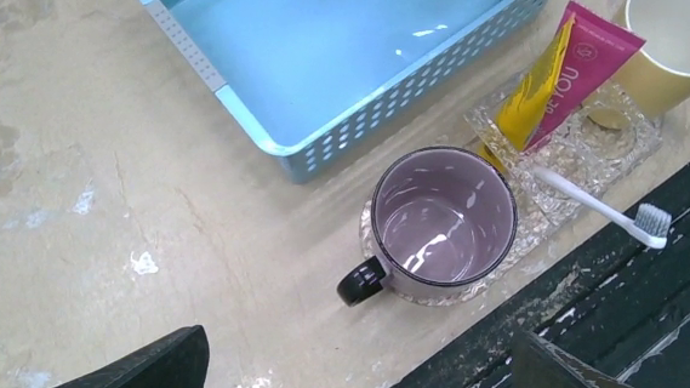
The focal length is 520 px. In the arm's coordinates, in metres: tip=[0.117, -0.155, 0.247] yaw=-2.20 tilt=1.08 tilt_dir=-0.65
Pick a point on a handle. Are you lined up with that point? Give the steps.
Handle: at (360, 283)
Going straight down, the gripper lands at: (359, 363)
Offset right in the image ≈ -0.001 m
Offset up in the image ≈ 0.045 m
Image right, in the arm's axes = (cos(yaw), sin(yaw)) = (cos(-2.20), sin(-2.20)) = (-0.589, -0.808)
Image up, in the arm's axes = (-sin(yaw), cos(yaw)) = (0.808, -0.589)
Move = offset right × image right + offset up × image up = -0.001 × (-0.589, -0.808) + 0.045 × (0.808, -0.589) = (0.037, -0.026) m
Target = tip + move = (0.117, -0.155) + (0.037, -0.026) = (0.154, -0.181) m
Distance to move = √(0.037² + (-0.026)²) = 0.045 m
Lined up (within 0.02 m)? 0.045 ≥ 0.02, so no
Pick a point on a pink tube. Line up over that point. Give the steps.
Pink tube: at (603, 44)
Going straight down, the gripper lands at: (359, 363)
Offset right in the image ≈ 0.131 m
Offset up in the image ≈ 0.170 m
Image right, in the arm's axes = (cos(yaw), sin(yaw)) = (cos(-2.20), sin(-2.20)) = (-0.589, -0.808)
Image up, in the arm's axes = (-sin(yaw), cos(yaw)) = (0.808, -0.589)
Move = offset right × image right + offset up × image up = 0.131 × (-0.589, -0.808) + 0.170 × (0.808, -0.589) = (0.060, -0.206) m
Target = tip + move = (0.117, -0.155) + (0.060, -0.206) = (0.177, -0.361) m
Distance to move = √(0.060² + (-0.206)²) = 0.215 m
Lined up before moving (within 0.02 m)? 0.215 ≥ 0.02, so no
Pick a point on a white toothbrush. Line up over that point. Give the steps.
White toothbrush: at (650, 226)
Going straight down, the gripper lands at: (359, 363)
Offset right in the image ≈ 0.141 m
Offset up in the image ≈ 0.062 m
Image right, in the arm's axes = (cos(yaw), sin(yaw)) = (cos(-2.20), sin(-2.20)) = (-0.589, -0.808)
Image up, in the arm's axes = (-sin(yaw), cos(yaw)) = (0.808, -0.589)
Move = offset right × image right + offset up × image up = 0.141 × (-0.589, -0.808) + 0.062 × (0.808, -0.589) = (-0.033, -0.150) m
Target = tip + move = (0.117, -0.155) + (-0.033, -0.150) = (0.084, -0.305) m
Distance to move = √((-0.033)² + (-0.150)²) = 0.154 m
Lined up before moving (within 0.02 m)? 0.154 ≥ 0.02, so no
